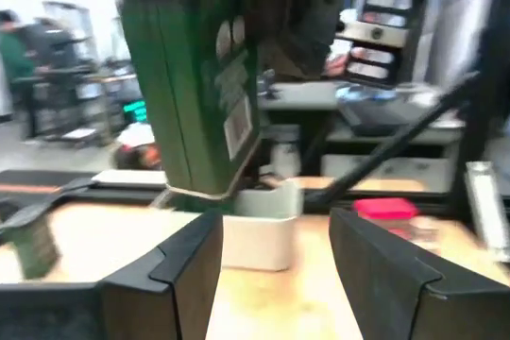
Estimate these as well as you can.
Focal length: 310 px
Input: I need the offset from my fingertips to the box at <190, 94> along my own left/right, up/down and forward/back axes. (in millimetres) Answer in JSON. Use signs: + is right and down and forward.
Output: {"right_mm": -30, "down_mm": -44, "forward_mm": 13}
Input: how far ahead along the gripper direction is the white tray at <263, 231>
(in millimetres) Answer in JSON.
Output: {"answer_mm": 230}
